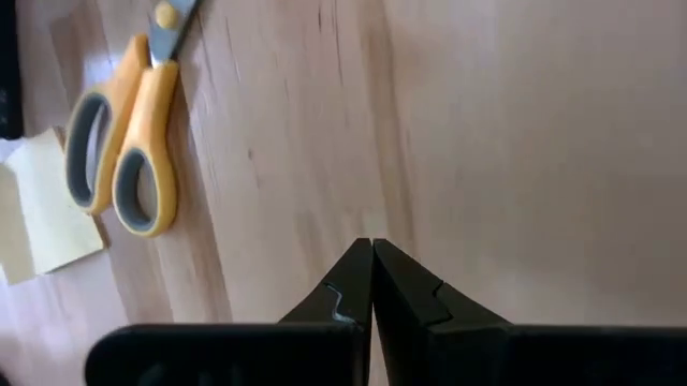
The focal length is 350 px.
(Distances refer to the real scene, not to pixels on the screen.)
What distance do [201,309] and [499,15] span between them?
186 mm

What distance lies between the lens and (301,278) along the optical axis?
15.4cm

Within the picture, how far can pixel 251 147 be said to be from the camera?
0.494ft

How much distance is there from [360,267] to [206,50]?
0.402 ft

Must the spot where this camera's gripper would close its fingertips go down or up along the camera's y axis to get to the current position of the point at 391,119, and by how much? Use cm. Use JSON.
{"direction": "up", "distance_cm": 4.7}

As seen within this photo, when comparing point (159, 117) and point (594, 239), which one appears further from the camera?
point (159, 117)

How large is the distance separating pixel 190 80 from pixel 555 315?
0.173 meters

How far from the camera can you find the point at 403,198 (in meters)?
0.129

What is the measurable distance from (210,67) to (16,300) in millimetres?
261

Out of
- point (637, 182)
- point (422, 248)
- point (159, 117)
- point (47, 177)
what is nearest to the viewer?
point (637, 182)

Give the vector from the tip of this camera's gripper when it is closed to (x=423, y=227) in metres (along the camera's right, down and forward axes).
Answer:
(0.018, -0.008, 0.018)

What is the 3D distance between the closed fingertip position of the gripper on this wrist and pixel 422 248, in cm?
2.7

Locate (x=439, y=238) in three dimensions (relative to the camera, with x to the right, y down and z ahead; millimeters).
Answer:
(34, 15, 126)

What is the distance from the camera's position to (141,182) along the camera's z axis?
0.182 metres

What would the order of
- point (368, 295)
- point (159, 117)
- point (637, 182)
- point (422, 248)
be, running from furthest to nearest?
point (159, 117), point (422, 248), point (637, 182), point (368, 295)

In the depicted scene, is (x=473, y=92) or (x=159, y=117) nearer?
(x=473, y=92)

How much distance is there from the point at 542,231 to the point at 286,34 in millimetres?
116

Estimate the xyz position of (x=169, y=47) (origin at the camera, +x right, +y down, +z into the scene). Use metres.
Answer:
(-0.078, -0.065, 0.151)

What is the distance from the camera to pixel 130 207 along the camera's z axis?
182mm

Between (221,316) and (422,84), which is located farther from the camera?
(221,316)

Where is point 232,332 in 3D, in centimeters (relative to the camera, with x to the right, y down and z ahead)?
(-1.1, 1.4, 3.4)

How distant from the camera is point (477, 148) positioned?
0.115 m

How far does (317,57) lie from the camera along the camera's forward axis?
0.131 meters

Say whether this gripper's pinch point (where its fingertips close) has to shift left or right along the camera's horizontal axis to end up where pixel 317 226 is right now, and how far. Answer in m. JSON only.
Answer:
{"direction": "left", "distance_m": 0.022}

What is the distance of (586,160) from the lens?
0.103 m

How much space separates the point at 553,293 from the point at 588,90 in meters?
0.065

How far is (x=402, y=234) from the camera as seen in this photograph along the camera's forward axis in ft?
0.431
